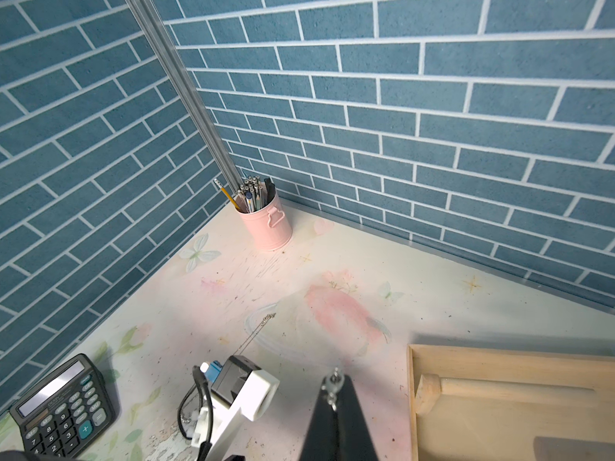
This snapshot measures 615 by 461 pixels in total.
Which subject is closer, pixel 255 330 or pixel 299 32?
pixel 299 32

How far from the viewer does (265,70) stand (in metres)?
0.494

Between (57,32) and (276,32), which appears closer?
(276,32)

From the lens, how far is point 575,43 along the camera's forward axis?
9.19 inches

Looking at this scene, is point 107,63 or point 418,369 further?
point 107,63

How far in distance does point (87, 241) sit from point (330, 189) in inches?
21.29

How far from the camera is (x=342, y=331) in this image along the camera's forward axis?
0.454m

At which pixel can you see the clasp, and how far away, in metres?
[332, 395], 0.080 metres

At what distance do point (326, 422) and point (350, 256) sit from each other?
49.4 cm

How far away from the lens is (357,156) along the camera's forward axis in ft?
1.612

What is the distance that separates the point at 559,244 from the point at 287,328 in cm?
46.3

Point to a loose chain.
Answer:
(256, 331)

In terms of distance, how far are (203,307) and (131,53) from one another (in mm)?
511

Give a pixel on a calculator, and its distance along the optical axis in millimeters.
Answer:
(62, 407), 471 millimeters

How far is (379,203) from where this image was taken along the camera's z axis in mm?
538

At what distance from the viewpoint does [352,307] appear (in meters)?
0.477

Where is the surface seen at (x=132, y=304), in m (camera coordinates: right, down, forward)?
(-0.390, 0.157, 0.618)

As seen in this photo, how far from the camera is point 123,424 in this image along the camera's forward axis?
0.450 metres

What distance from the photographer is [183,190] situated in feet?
2.417

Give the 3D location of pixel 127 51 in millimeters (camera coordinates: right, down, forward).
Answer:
(-361, -338, 573)
